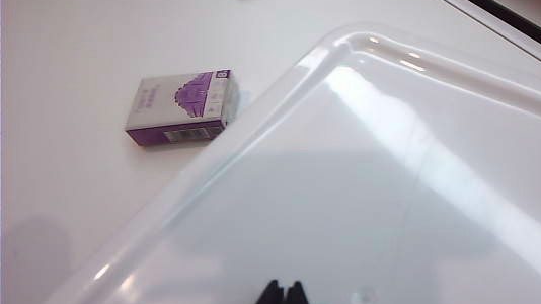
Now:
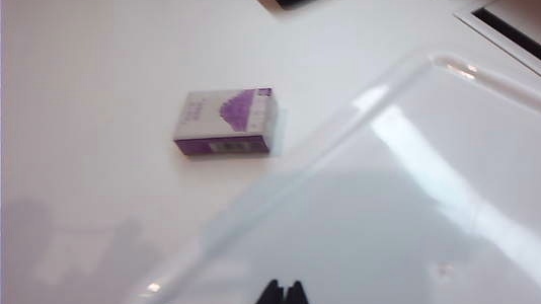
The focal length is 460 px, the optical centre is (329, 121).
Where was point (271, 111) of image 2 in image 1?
[230, 94]
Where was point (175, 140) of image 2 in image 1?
[127, 130]
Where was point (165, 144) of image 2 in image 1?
[119, 135]
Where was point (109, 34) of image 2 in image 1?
[61, 24]
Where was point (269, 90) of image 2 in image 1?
[228, 72]
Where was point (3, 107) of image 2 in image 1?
out of view
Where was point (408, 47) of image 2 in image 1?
[375, 21]
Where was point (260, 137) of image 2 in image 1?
[219, 121]
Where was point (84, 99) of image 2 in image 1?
[34, 93]
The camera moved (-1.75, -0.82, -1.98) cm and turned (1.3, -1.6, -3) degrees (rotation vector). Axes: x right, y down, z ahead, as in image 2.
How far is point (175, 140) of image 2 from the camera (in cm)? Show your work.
Match in image 1: (127, 130)
Lens distortion: small
With the camera's turn undone = (127, 130) rotated by (-1.3, 1.6, 3) degrees = (142, 130)
Parallax in x = 142 − 175 = -33 px
Pixels from centre = 142 − 329 = -187 px
Depth = (focal length × move right − pixels from centre × move ahead) ÷ parallax = (460 × (-1.75) − (-187) × (-1.98)) ÷ (-33) = (-805 − 370.26) ÷ (-33) = -1175.26 ÷ (-33) = 35.6 cm
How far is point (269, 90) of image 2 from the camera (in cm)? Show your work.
Match in image 1: (228, 72)
Lens distortion: small
With the camera's turn undone = (228, 72) rotated by (-1.3, 1.6, 3) degrees = (244, 78)
Parallax in x = 244 − 269 = -25 px
Pixels from centre = 244 − 329 = -85 px
Depth = (focal length × move right − pixels from centre × move ahead) ÷ parallax = (460 × (-1.75) − (-85) × (-1.98)) ÷ (-25) = (-805 − 168.3) ÷ (-25) = -973.3 ÷ (-25) = 38.9 cm
